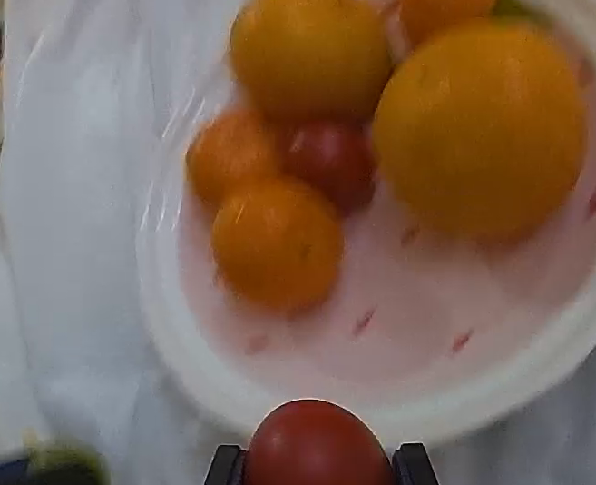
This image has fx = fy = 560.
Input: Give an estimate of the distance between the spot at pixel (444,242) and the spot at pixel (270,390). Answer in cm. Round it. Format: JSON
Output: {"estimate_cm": 7}
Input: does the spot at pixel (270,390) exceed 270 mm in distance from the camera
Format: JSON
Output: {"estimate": false}
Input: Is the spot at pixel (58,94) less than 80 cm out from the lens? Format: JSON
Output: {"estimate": true}
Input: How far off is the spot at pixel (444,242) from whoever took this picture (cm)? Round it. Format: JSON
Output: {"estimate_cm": 18}
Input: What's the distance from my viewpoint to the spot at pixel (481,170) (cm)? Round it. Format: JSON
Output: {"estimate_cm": 13}
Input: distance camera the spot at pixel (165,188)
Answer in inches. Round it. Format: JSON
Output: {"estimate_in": 9}
